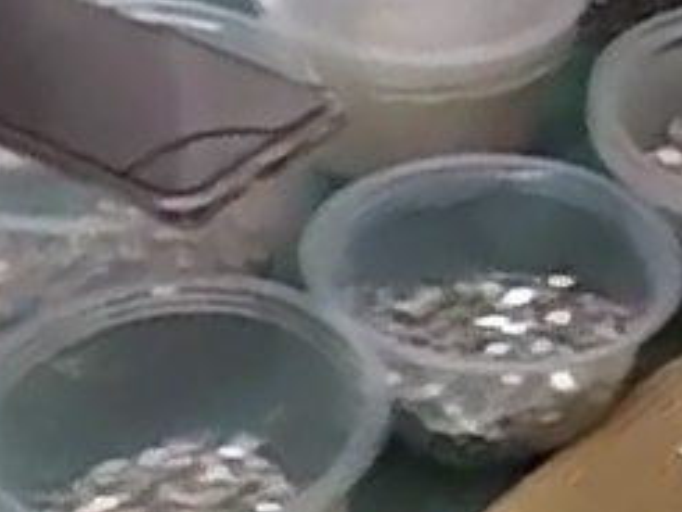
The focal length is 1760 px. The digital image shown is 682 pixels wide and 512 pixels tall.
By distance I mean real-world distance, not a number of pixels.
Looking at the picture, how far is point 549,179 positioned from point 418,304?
0.200 feet

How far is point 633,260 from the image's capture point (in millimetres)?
568

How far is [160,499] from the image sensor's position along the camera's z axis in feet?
1.704

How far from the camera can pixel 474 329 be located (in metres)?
0.581

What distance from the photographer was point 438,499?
0.539m

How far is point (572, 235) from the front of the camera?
57.8 cm

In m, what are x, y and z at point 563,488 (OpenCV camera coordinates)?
(0.066, 0.069, 0.525)

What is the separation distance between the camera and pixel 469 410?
53.5cm

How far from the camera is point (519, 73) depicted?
24.86 inches

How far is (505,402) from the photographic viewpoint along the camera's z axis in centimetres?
53.3

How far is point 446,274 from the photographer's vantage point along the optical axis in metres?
0.604

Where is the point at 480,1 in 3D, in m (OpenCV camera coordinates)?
(0.051, -0.094, 0.642)

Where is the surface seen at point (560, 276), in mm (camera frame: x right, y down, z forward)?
(74, 7, 589)

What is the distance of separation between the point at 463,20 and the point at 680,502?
8.08 inches
